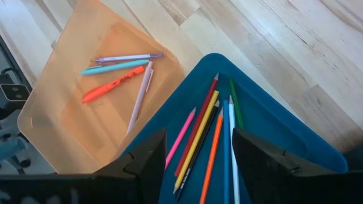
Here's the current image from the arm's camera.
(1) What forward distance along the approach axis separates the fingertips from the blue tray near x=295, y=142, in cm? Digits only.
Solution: 11.5
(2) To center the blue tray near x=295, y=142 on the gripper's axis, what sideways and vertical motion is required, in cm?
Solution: right: 14.2 / down: 7.9
